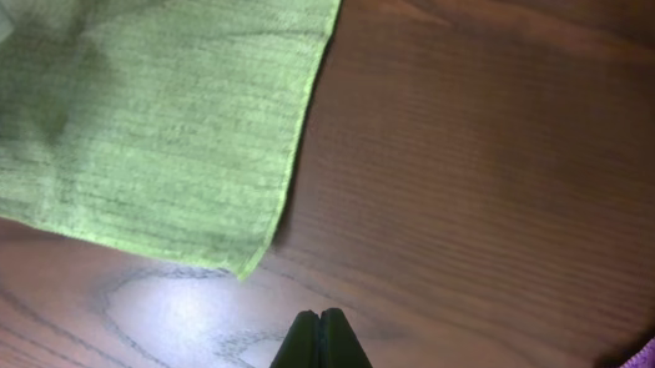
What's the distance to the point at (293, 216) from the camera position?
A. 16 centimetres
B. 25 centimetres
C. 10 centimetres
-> B
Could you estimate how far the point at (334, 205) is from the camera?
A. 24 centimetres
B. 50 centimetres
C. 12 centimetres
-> A
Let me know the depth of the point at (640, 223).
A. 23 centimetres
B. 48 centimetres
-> A
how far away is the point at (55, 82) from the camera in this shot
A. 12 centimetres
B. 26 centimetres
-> B
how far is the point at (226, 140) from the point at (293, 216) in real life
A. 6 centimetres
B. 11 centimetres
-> A
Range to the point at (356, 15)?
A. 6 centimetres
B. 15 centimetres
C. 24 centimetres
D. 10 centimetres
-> C
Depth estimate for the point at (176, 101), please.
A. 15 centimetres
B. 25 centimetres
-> B
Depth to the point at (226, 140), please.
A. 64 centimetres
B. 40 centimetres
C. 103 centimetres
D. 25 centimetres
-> D
